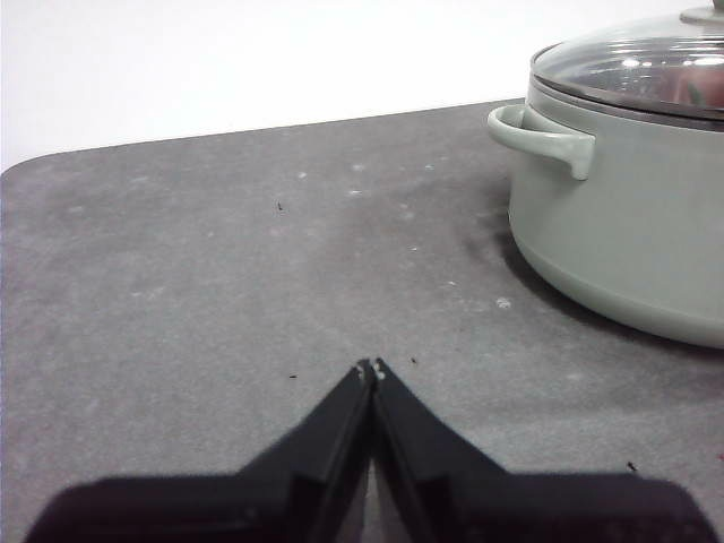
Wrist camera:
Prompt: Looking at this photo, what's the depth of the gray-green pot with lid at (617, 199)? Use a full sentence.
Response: The depth of the gray-green pot with lid at (617, 199) is 27.4 cm.

